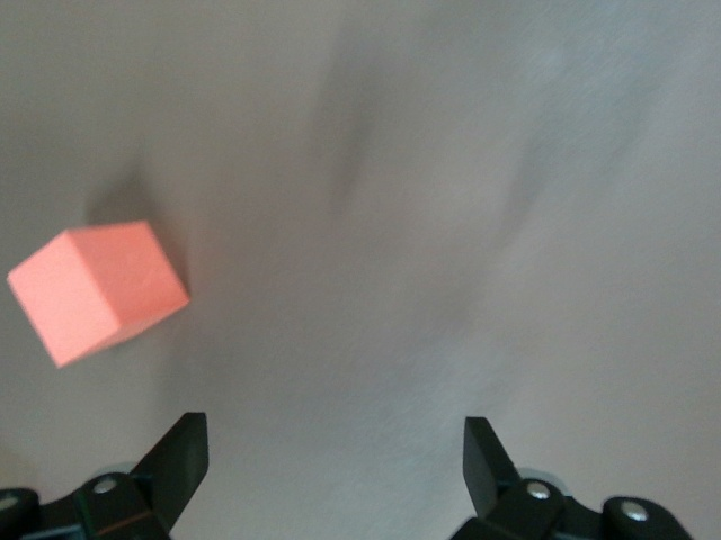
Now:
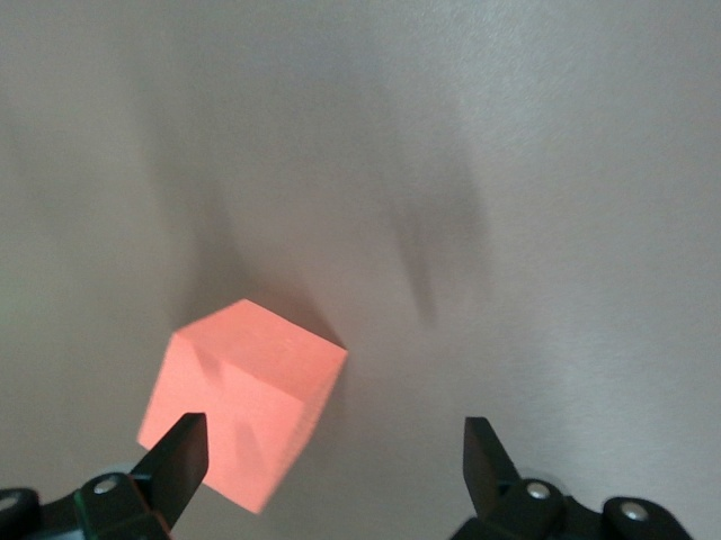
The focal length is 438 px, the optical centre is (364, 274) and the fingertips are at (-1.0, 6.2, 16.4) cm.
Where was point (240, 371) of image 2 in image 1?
[93, 283]
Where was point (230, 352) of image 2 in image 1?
[97, 264]
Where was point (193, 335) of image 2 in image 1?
[78, 239]
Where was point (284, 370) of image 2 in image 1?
[127, 295]
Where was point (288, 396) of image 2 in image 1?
[114, 316]
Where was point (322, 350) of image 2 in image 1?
[170, 291]
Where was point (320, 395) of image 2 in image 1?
[138, 328]
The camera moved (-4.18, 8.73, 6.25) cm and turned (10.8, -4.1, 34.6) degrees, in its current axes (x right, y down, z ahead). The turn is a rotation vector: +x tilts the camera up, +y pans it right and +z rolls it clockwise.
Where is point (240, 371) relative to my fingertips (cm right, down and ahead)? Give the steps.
Match in image 1: (93, 283)
Lens distortion: small
Without the rotation = (93, 283) rotated by (-10.8, 4.1, -34.6) degrees = (197, 508)
Shift in y = 508 − 371 = 137 px
Pixels from centre = 508 − 274 = 234 px
Depth = (focal length × move down − pixels from centre × move ahead) ÷ shift = (438 × 8.73 − 234 × 6.25) ÷ 137 = (3823.74 − 1462.5) ÷ 137 = 2361.24 ÷ 137 = 17.2 cm
Right of the camera = (x − centre x) × depth ÷ focal length = (240 − 364) × 17.2 ÷ 438 = -4.9 cm
Down from the camera = (y − centre y) × depth ÷ focal length = (371 − 274) × 17.2 ÷ 438 = 3.8 cm
Offset = (right, down, depth) − fingertips = (-4.9, 3.8, 17.2) − (-1.0, 6.2, 16.4) = (-3.9, -2.4, 0.8) cm
If I closed now, would that point be between the fingertips? no
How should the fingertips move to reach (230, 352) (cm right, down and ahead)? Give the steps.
Match in image 1: (97, 264)
Lens distortion: small
Without the rotation = (97, 264) rotated by (-10.8, 4.1, -34.6) degrees = (191, 488)
Shift in y = 488 − 352 = 136 px
Pixels from centre = 488 − 274 = 214 px
Depth = (focal length × move down − pixels from centre × move ahead) ÷ shift = (438 × 8.73 − 214 × 6.25) ÷ 136 = (3823.74 − 1337.5) ÷ 136 = 2486.24 ÷ 136 = 18.3 cm
Right of the camera = (x − centre x) × depth ÷ focal length = (230 − 364) × 18.3 ÷ 438 = -5.6 cm
Down from the camera = (y − centre y) × depth ÷ focal length = (352 − 274) × 18.3 ÷ 438 = 3.3 cm
Offset = (right, down, depth) − fingertips = (-5.6, 3.3, 18.3) − (-1.0, 6.2, 16.4) = (-4.6, -2.9, 1.9) cm
If I closed now, would that point be between the fingertips? no
